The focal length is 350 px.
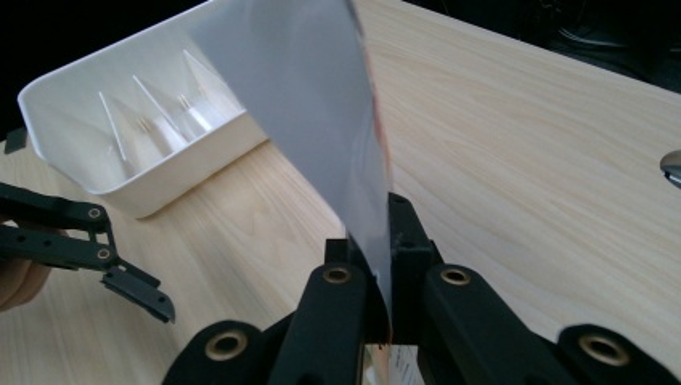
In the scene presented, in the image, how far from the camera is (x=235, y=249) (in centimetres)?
27.9

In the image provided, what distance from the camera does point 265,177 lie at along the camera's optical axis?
0.323 meters

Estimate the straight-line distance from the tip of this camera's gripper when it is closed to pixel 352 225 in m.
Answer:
0.036

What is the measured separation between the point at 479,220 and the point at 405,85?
0.596 feet

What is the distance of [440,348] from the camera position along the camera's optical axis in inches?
2.68

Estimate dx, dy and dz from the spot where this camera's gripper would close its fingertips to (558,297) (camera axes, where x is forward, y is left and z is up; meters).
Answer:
(0.105, -0.129, -0.057)

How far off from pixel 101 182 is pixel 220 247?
149 mm

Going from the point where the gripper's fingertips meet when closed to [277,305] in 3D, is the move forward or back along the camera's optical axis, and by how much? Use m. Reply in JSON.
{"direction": "forward", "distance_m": 0.132}

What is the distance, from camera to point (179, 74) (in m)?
0.380

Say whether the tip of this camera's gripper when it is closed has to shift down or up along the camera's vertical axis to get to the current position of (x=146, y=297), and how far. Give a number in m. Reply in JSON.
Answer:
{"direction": "down", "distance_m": 0.043}

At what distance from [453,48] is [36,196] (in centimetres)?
40.3

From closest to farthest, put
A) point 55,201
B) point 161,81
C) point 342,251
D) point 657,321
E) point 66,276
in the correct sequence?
point 342,251 < point 55,201 < point 657,321 < point 66,276 < point 161,81

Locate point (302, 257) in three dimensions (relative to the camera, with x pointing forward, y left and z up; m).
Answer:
(0.265, 0.028, -0.049)

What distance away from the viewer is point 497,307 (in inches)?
2.44

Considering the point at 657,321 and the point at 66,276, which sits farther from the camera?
the point at 66,276

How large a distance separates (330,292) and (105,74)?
14.90 inches

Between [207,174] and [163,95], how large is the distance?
130 millimetres

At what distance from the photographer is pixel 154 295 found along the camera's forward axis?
0.570 feet

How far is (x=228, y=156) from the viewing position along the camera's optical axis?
324 millimetres

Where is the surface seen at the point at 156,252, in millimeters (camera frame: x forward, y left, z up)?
(289, 152, -49)

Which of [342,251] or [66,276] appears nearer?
[342,251]

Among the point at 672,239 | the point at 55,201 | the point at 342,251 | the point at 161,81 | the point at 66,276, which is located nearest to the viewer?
the point at 342,251

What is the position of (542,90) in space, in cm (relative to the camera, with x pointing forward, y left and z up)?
(33.5, -19.6, 10.0)

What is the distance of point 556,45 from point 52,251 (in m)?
1.709

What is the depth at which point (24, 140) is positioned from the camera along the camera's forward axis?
0.421 metres

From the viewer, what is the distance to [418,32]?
43.6 centimetres

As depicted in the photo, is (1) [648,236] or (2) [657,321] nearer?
(2) [657,321]
